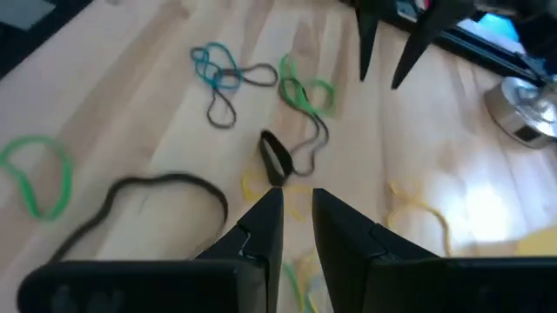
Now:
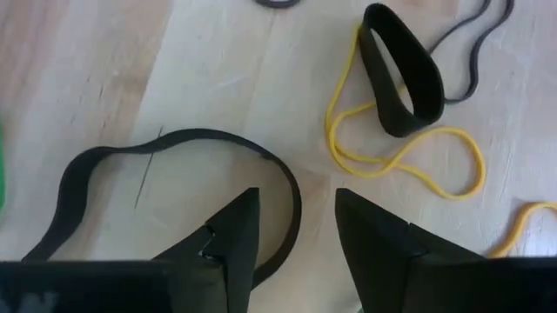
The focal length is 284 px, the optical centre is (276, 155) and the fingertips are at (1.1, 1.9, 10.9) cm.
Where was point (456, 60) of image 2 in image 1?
[305, 157]
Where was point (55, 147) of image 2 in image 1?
[101, 175]
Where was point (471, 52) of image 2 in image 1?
[311, 155]
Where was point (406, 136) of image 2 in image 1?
[281, 189]
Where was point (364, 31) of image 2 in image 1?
[260, 140]
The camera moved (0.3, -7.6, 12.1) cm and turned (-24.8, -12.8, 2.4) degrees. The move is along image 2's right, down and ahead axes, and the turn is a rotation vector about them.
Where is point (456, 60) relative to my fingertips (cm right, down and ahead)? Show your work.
Match in image 1: (305, 157)
Lens distortion: small
With the camera's turn undone = (305, 157) rotated by (24.8, 12.8, -2.4) degrees = (377, 19)
Shift in x = 377 - 456 = -79 px
Pixels from centre = 377 - 276 = 101 px
Depth = (focal length · move right - pixels from centre · move ahead) / shift = (284 · 0.3 - 101 · 12.1) / (-79) = (85.2 - 1222.1) / (-79) = -1136.9 / (-79) = 14.4 cm
Right of the camera = (x - centre x) · depth / focal length = (456 - 276) · 14.4 / 284 = 9.1 cm
Down from the camera = (y - centre y) · depth / focal length = (60 - 155) · 14.4 / 284 = -4.8 cm
Offset = (right, down, depth) - fingertips = (9.1, -4.8, 14.4) - (1.1, 1.9, 10.9) = (8.0, -6.7, 3.5) cm
Would closing now pinch that exact spot? no
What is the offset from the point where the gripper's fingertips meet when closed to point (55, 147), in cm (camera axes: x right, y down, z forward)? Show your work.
Match in image 1: (101, 175)
Lens distortion: small
With the camera's turn undone = (101, 175) rotated by (24.8, 12.8, -2.4) degrees = (171, 57)
Shift in x = 171 - 55 = 116 px
Pixels from centre = 171 - 276 = -105 px
Depth = (focal length · move right - pixels from centre · move ahead) / shift = (284 · 0.3 - (-105) · 12.1) / 116 = (85.2 - (-1270.5)) / 116 = 1355.7 / 116 = 11.7 cm
Right of the camera = (x - centre x) · depth / focal length = (55 - 276) · 11.7 / 284 = -9.1 cm
Down from the camera = (y - centre y) · depth / focal length = (147 - 155) · 11.7 / 284 = -0.3 cm
Offset = (right, down, depth) - fingertips = (-9.1, -0.3, 11.7) - (1.1, 1.9, 10.9) = (-10.2, -2.2, 0.8) cm
Would closing now pinch that exact spot? no
